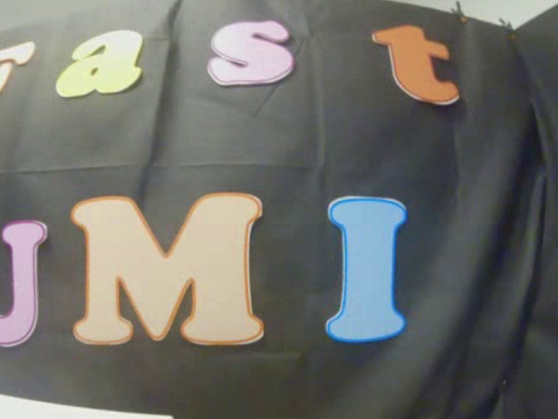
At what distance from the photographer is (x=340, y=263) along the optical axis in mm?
724

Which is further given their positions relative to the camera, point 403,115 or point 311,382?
point 403,115

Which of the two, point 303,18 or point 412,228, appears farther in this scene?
point 303,18

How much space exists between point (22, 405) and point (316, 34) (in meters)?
1.04

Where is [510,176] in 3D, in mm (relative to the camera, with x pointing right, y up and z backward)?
(531, 112, -782)

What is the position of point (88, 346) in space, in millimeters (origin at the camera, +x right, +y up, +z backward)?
(-362, -288, -632)

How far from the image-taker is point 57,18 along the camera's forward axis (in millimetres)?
875

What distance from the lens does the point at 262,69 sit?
83.7cm

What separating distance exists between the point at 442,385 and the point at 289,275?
42.0cm

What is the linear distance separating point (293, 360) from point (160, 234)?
368 millimetres

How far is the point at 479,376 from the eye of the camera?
2.260ft

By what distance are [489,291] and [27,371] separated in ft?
3.28

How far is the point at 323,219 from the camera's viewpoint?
745 millimetres

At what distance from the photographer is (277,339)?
672 mm

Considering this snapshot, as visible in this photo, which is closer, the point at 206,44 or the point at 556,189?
the point at 556,189

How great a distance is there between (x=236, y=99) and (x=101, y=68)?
1.162ft

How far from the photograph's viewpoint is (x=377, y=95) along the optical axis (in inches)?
32.80

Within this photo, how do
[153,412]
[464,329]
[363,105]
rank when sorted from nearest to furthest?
[153,412] → [464,329] → [363,105]

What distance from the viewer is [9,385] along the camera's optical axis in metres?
0.59

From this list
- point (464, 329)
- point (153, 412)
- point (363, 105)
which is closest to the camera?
point (153, 412)

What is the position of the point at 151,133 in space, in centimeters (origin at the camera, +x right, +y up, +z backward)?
(-25.7, 18.7, -76.9)

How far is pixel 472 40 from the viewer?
2.987 ft

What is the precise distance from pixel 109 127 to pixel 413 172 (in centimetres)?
64.8
